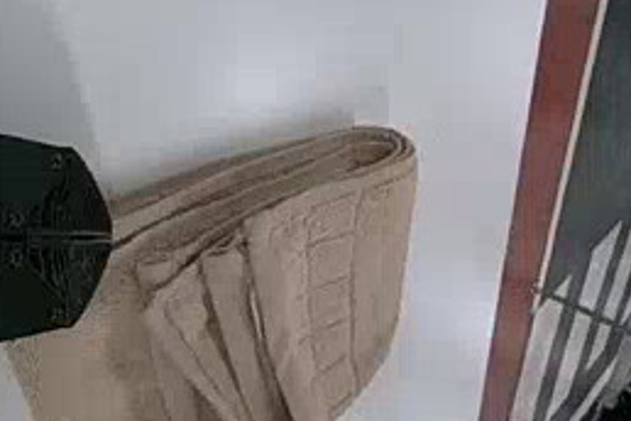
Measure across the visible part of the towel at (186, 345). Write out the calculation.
Physical size ≈ 21.9 cm
Endpoints: (28, 398), (402, 274)
Size in the image = √((402 - 28)² + (398 - 274)²) = 394 px
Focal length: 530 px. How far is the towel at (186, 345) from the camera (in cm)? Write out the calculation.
Depth = focal length · physical size / size in the image = 530 · 21.9 / 394 = 29.5 cm
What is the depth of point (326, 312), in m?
0.313
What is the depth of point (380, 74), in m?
0.328
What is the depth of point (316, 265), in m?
0.293
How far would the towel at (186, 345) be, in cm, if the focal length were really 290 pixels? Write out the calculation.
Depth = focal length · physical size / size in the image = 290 · 21.9 / 394 = 16.1 cm
